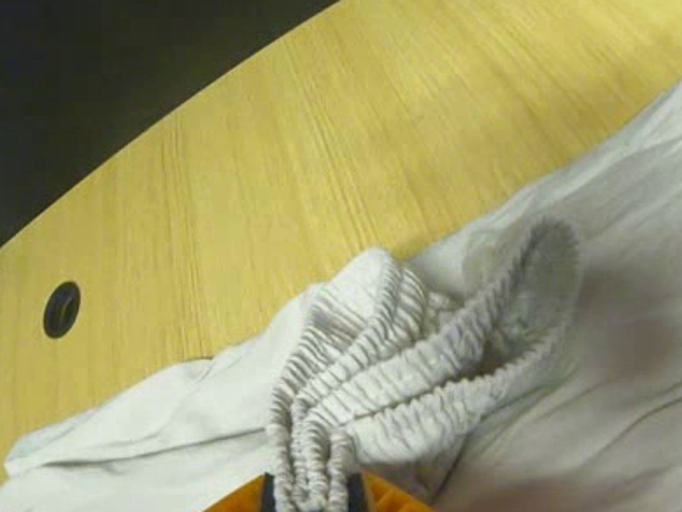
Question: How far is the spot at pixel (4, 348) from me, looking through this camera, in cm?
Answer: about 54.8 centimetres

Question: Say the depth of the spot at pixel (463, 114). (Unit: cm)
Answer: about 33.5 centimetres

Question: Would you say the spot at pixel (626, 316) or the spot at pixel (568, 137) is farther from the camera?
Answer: the spot at pixel (568, 137)

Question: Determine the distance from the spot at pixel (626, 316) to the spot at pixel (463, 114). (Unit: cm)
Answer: about 18.2 centimetres

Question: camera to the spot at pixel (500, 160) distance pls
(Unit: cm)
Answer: about 30.9 centimetres

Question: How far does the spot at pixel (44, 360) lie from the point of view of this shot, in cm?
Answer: about 49.2 centimetres

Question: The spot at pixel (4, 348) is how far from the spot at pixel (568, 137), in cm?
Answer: about 60.3 centimetres

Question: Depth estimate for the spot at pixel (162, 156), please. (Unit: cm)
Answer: about 48.5 centimetres

